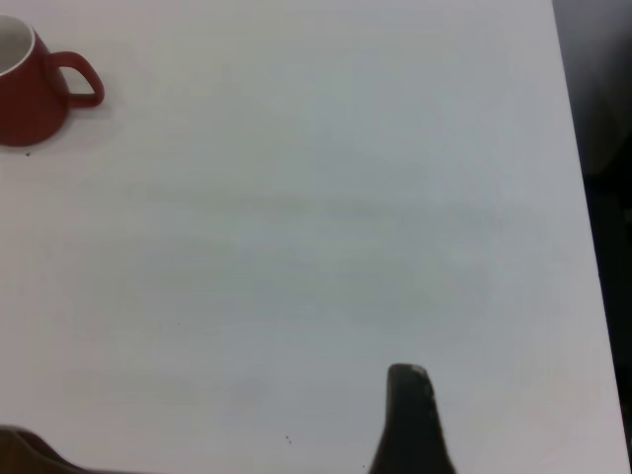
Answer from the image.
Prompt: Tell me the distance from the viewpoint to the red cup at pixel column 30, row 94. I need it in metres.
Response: Approximately 0.517 metres

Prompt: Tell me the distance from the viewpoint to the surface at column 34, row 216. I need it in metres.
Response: Approximately 0.534 metres

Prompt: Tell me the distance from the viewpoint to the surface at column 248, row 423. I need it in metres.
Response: Approximately 0.455 metres

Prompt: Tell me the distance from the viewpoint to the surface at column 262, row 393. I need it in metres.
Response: Approximately 0.465 metres

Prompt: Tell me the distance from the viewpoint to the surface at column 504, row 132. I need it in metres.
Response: Approximately 0.586 metres

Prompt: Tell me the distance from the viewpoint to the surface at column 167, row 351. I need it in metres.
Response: Approximately 0.480 metres

